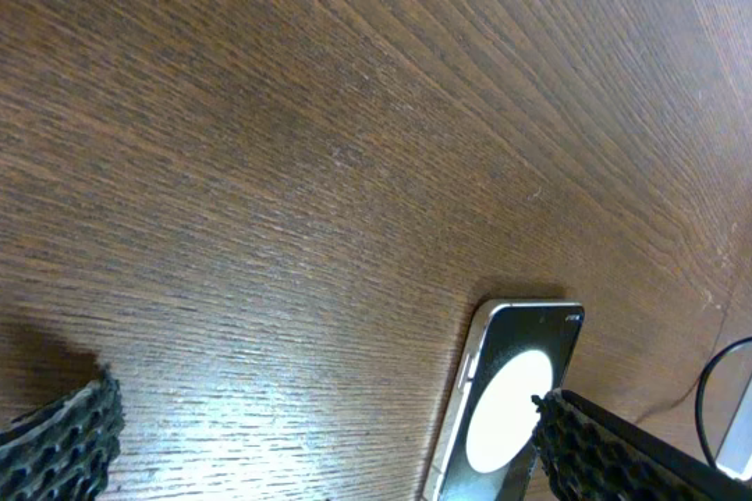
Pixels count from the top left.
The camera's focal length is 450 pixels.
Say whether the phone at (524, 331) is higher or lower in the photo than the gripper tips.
Higher.
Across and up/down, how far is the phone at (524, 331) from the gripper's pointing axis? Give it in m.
Right 0.073 meters / down 0.033 meters.
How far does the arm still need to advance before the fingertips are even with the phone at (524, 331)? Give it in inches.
2.9 inches.
